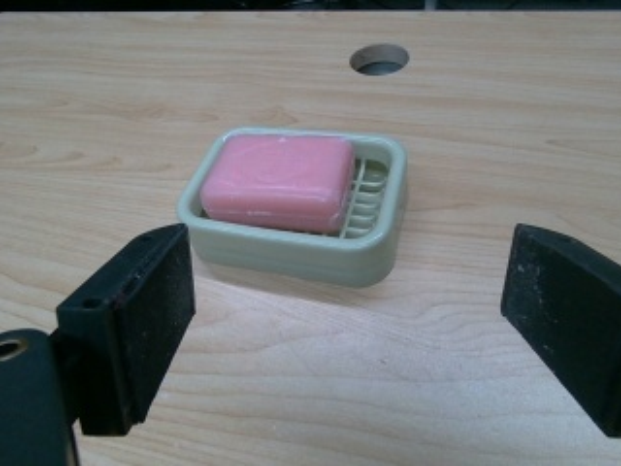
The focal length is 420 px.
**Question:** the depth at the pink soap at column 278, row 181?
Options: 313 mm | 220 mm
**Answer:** 220 mm

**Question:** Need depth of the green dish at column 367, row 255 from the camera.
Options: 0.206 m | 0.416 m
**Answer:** 0.206 m

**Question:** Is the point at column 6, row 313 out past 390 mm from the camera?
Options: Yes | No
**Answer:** No

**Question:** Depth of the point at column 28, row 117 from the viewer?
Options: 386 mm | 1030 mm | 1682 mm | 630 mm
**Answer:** 386 mm

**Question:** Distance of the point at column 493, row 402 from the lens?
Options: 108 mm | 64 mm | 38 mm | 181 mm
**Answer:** 181 mm

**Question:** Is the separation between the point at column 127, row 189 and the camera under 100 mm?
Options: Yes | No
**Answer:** No

